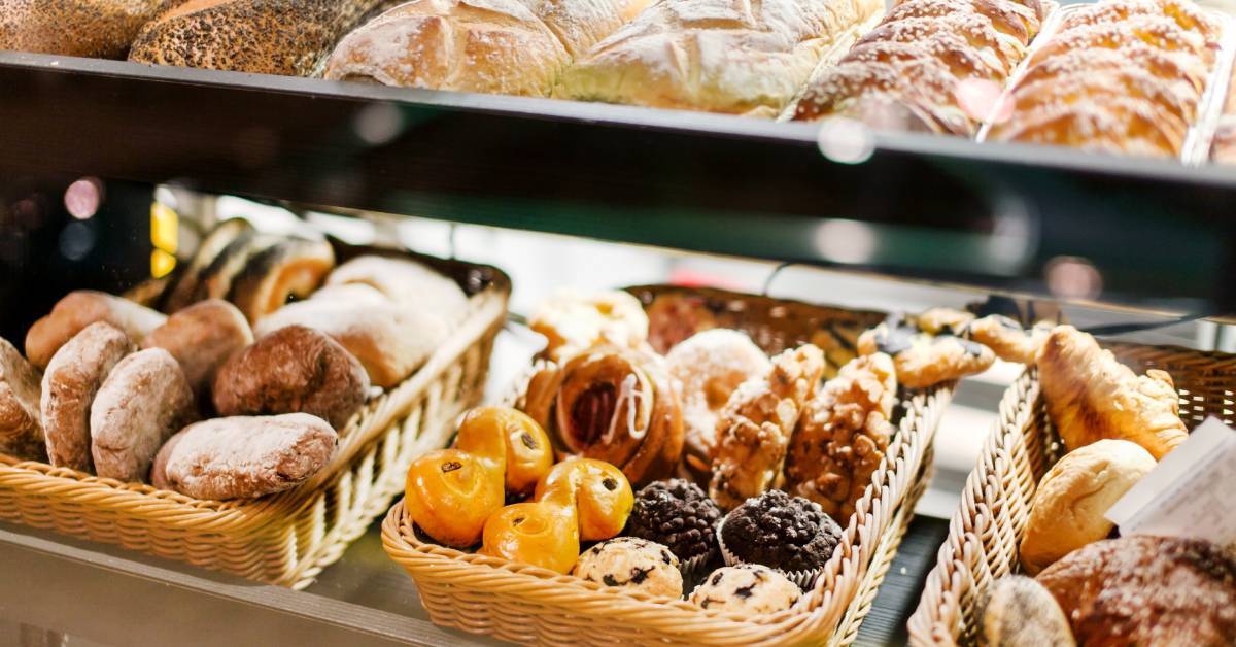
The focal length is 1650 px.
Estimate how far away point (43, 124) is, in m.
0.82
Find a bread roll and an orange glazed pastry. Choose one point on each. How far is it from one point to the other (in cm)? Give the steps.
Bread roll: pixel (369, 334), depth ≈ 109.6 cm
Orange glazed pastry: pixel (561, 516), depth ≈ 95.0 cm
Gap across the image ≈ 16.9 cm
Depth gap = 109.6 - 95.0 = 14.6 cm
Distance = sqrt(gap across the image^2 + depth gap^2) = sqrt(16.9^2 + 14.6^2) = 22.3 cm
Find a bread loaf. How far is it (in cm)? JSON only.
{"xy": [243, 455], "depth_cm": 97.0}
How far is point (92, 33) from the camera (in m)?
0.93
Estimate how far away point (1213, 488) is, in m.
0.85
